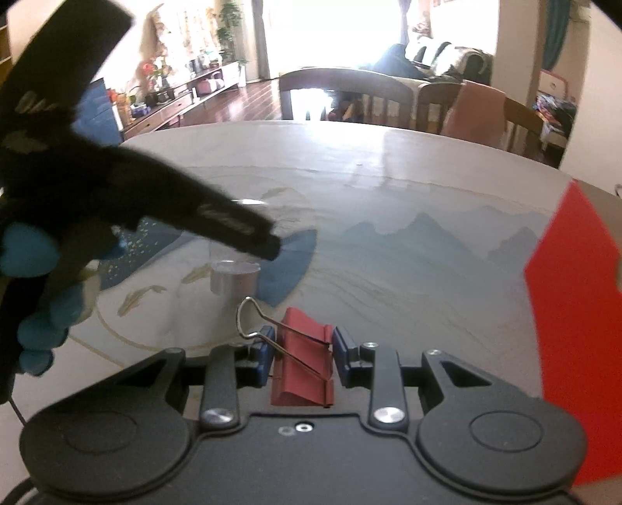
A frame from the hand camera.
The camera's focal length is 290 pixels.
[INFO] less depth (the point at (412, 207) vs the red binder clip near (305, 357)): the red binder clip near (305, 357)
[INFO] farther from lens, the point at (324, 467) or the point at (133, 143): the point at (133, 143)
[INFO] Distance (the red binder clip near (305, 357), the point at (104, 364)): 0.169 metres
